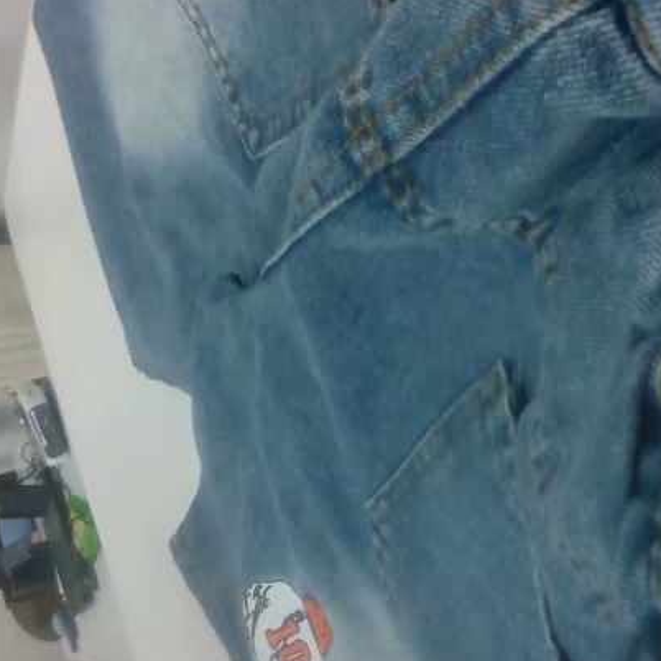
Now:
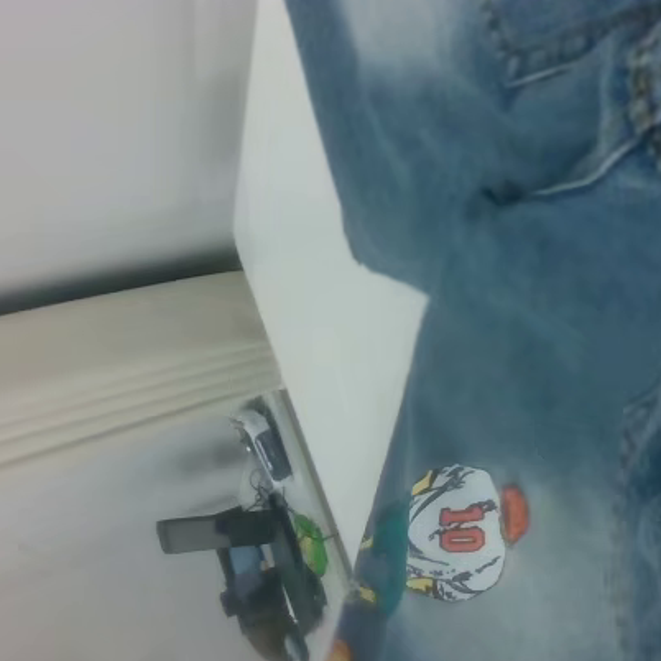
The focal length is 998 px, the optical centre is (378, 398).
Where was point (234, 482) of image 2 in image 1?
[7, 447]
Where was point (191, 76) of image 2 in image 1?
out of view
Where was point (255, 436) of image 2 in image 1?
[29, 409]
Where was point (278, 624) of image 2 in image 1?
[46, 599]
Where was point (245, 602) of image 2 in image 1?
[10, 576]
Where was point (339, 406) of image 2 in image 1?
[109, 418]
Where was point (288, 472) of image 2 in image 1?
[65, 449]
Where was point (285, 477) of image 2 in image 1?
[61, 454]
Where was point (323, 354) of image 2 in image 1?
[95, 360]
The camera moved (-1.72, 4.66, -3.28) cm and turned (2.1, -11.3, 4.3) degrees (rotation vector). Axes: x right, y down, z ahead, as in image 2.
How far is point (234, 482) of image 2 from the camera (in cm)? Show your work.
Match in image 1: (7, 447)
Lens distortion: small
Corrected for the turn = (7, 447) rotated by (-2.1, 11.3, -4.3) degrees = (223, 500)
Disparity in y = 500 − 482 = 18 px
Pixels from centre = 500 − 398 = 102 px
Depth = (focal length × move down − pixels from centre × move ahead) / disparity = (998 × 4.66 − 102 × (-3.28)) / 18 = (4650.68 − (-334.56)) / 18 = 4985.24 / 18 = 277.0 cm
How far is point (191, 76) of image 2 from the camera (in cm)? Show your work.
Match in image 1: out of view, so can't triangulate
Depth by eye ≈ 80.2 cm
